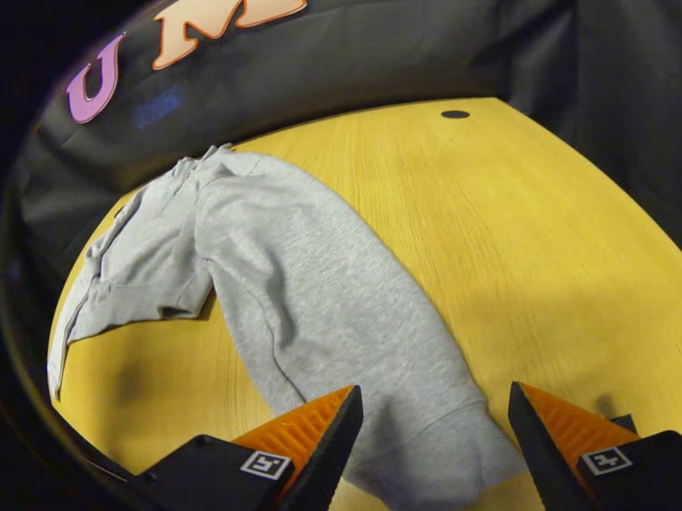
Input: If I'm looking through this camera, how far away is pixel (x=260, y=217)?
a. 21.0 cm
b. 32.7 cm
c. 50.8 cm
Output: b
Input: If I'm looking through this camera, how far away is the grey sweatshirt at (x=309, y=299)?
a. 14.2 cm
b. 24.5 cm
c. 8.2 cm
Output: b
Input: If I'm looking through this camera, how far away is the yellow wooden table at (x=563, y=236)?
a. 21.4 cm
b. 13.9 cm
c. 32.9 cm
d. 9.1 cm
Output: a
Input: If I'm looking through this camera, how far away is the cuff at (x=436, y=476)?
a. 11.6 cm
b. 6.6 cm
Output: a
